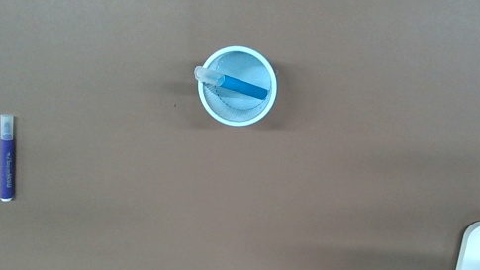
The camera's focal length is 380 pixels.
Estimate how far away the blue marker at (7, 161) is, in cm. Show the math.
Actual size ≈ 13.0 cm
Opposite edges: (7, 115), (7, 201)
Size in the image = 201 - 115 = 86 px
Distance = focal length · actual size / size in the image = 380 · 13.0 / 86 = 57.4 cm
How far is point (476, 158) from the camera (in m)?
0.566
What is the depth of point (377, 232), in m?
0.603
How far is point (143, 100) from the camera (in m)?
0.538
